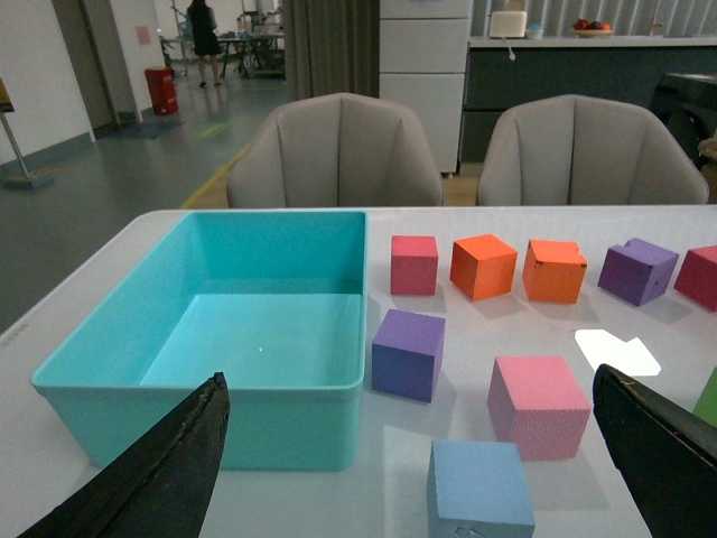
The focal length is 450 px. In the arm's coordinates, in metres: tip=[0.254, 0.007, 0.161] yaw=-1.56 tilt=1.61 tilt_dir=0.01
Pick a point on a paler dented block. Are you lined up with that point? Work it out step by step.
Paler dented block: pixel (481, 489)
Going straight down, the gripper lands: below the picture
Gap right in the picture ≈ 0.077 m
Gap up in the picture ≈ 0.106 m
Picture right, in the arm's axes = (cos(yaw), sin(yaw)) = (cos(-1.56), sin(-1.56)) = (0.011, -1.000)
Picture up, in the arm's axes = (-sin(yaw), cos(yaw)) = (1.000, 0.011)
Move = gap right × picture right + gap up × picture up = 0.077 × (0.011, -1.000) + 0.106 × (1.000, 0.011) = (0.107, -0.076) m
Target = tip + move = (0.254, 0.007) + (0.107, -0.076) = (0.361, -0.069) m
Distance to move = √(0.107² + (-0.076)²) = 0.131 m
Lined up (within 0.02 m)? 0.131 ≥ 0.02, so no
